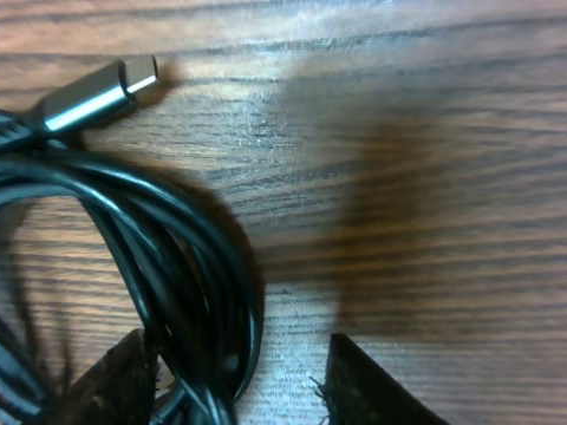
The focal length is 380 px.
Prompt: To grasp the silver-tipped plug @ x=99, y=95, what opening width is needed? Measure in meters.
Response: 0.011 meters

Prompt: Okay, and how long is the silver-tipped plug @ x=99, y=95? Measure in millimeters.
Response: 34 millimeters

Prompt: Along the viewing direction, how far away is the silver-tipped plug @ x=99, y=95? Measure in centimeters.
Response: 9.3 centimeters

